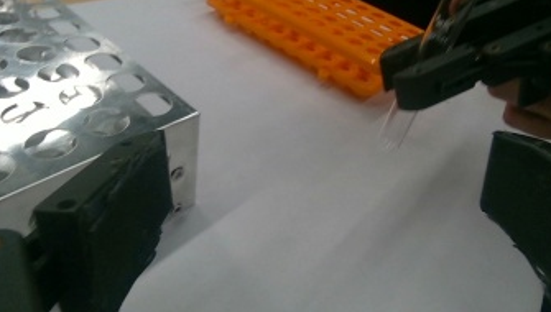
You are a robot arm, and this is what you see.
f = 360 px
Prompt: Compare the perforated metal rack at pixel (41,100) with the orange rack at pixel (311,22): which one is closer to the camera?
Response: The perforated metal rack, by the look of it.

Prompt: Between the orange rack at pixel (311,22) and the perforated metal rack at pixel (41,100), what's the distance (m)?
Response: Straight line: 0.258 m.

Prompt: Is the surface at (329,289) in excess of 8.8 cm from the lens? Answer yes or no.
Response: Yes.

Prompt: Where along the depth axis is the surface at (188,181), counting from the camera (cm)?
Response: About 20.7 cm.

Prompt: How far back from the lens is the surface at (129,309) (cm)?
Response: It's roughly 17.7 cm from the lens.

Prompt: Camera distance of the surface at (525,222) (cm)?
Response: Estimated at 8.0 cm.

